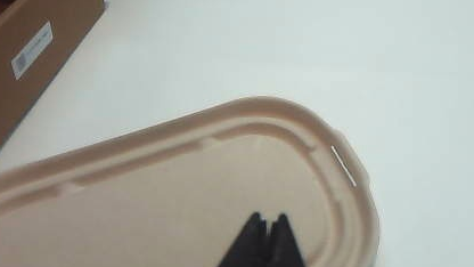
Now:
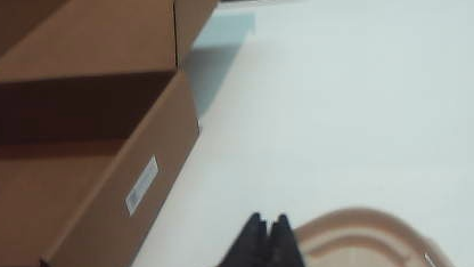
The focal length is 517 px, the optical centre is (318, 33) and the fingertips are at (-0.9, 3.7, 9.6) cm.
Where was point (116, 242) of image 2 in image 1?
out of view
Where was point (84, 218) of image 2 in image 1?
out of view
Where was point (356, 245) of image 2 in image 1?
[262, 133]
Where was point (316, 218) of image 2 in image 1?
[223, 104]
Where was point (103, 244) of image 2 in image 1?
out of view
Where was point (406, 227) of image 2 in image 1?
[317, 120]
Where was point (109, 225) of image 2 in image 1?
out of view
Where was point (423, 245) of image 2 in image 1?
[331, 138]
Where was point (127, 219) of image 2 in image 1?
[12, 82]
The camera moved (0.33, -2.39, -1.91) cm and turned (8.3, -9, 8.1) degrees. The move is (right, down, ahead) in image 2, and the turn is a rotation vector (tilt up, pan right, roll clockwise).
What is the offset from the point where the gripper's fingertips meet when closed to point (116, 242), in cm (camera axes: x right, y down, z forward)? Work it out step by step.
In image 1: out of view, so can't triangulate
Estimated depth ≈ 30.6 cm
Right of the camera ≈ -11.9 cm
Down from the camera ≈ 12.2 cm
From the fingertips = (right, down, depth) - fingertips = (-11.9, 12.2, 30.6) - (-0.9, 3.7, 9.6) = (-11.0, 8.5, 21.0) cm
Would closing now pinch that exact spot? no
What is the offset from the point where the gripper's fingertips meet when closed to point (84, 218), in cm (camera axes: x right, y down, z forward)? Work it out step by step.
In image 1: out of view, so can't triangulate
Estimated depth ≈ 28.0 cm
Right of the camera = (x - centre x) × depth / focal length = (84 - 318) × 28.0 / 517 = -12.7 cm
Down from the camera = (y - centre y) × depth / focal length = (218 - 33) × 28.0 / 517 = 10.0 cm
From the fingertips = (right, down, depth) - fingertips = (-12.7, 10.0, 28.0) - (-0.9, 3.7, 9.6) = (-11.8, 6.3, 18.4) cm
Would closing now pinch that exact spot? no
